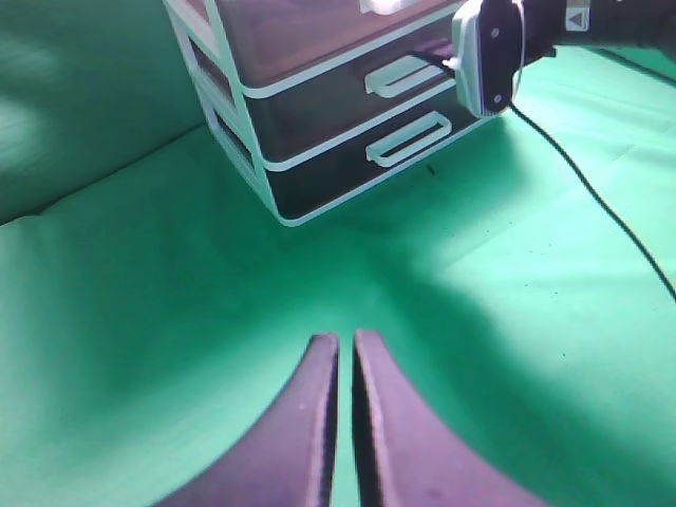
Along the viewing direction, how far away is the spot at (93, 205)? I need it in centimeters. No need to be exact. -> Approximately 67 cm.
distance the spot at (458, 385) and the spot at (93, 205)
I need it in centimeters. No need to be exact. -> Best guess: 49 cm.
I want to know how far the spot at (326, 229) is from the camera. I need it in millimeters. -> I'd estimate 613 mm.
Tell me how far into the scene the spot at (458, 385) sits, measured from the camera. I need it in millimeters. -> Around 483 mm.
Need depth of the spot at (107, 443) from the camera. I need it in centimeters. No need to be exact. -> It's about 48 cm away.
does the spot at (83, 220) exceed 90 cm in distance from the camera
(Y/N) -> N
